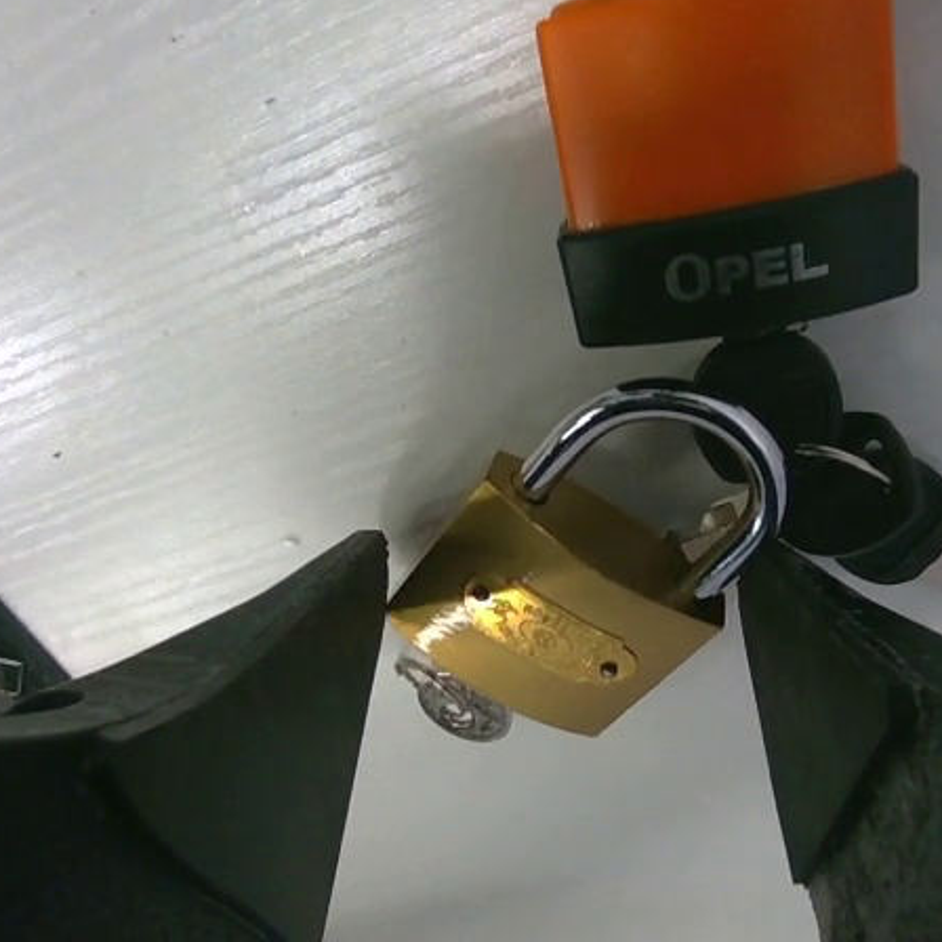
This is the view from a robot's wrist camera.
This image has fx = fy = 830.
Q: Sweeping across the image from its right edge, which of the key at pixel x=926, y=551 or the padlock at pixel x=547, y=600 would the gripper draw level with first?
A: the key
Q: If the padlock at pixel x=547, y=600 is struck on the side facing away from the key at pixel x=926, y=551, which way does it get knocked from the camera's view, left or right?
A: right
